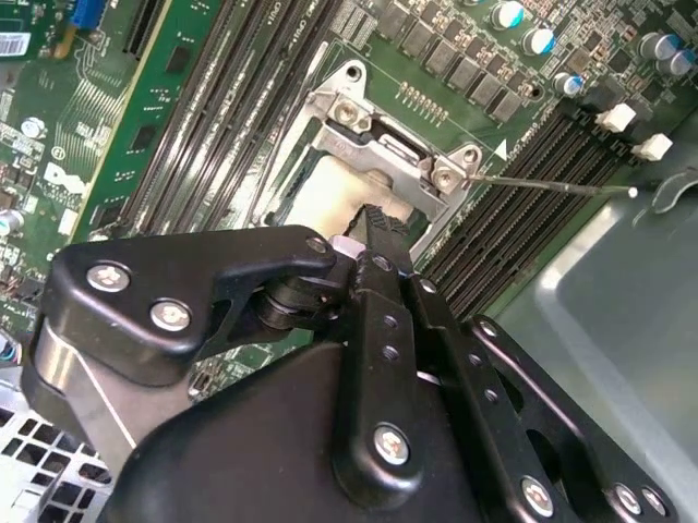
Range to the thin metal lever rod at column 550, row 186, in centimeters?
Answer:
18 centimeters.
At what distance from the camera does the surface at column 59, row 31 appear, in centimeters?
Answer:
Roughly 14 centimeters.
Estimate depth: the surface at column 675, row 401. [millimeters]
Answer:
126 millimeters.
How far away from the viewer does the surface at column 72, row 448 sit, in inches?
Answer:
I'd say 10 inches.
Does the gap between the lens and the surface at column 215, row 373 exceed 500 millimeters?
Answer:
No
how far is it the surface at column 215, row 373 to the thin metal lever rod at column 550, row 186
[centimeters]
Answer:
They're about 18 centimeters apart.
